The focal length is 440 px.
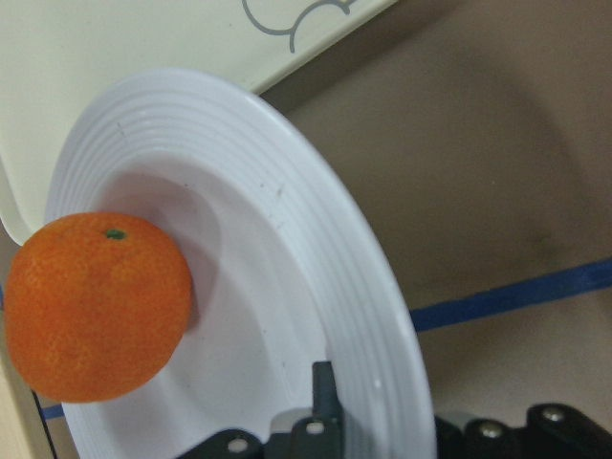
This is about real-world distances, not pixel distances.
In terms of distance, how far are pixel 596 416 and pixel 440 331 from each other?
0.203ft

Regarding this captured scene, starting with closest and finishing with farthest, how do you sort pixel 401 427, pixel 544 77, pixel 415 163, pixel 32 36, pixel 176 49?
pixel 401 427, pixel 544 77, pixel 415 163, pixel 176 49, pixel 32 36

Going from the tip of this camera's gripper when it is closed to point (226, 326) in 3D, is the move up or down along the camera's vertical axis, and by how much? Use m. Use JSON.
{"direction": "up", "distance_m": 0.019}

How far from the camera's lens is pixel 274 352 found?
0.536 feet

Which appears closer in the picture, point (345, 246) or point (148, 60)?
point (345, 246)

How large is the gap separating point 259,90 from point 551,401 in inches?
7.18

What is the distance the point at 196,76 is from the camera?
13.3 cm

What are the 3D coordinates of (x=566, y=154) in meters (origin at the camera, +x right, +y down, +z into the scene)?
(0.091, -0.027, 0.157)

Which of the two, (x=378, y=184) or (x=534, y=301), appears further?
(x=378, y=184)

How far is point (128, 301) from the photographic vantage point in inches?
6.39

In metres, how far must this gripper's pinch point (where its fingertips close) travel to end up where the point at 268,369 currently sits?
0.028

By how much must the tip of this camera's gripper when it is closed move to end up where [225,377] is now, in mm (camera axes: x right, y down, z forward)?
(-46, 3, 22)

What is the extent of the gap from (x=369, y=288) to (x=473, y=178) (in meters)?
0.084

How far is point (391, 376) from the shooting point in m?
0.110

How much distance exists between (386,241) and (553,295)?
0.066 metres

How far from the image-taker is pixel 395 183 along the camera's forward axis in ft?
0.620

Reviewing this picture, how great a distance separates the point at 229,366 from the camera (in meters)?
0.180

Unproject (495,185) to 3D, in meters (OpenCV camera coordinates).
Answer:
(0.072, -0.017, 0.170)

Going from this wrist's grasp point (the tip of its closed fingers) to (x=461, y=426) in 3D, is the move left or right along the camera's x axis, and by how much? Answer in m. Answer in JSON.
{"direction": "right", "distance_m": 0.026}

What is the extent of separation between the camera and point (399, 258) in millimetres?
192

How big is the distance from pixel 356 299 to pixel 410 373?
2.2cm

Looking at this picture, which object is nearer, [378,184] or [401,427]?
[401,427]

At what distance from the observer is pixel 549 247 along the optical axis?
0.536 feet

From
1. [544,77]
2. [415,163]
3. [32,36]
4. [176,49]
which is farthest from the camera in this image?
[32,36]

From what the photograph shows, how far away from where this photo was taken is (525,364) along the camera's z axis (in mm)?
172

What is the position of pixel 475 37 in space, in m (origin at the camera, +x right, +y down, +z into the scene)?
(0.063, -0.072, 0.166)

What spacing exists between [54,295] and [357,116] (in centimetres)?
13.7
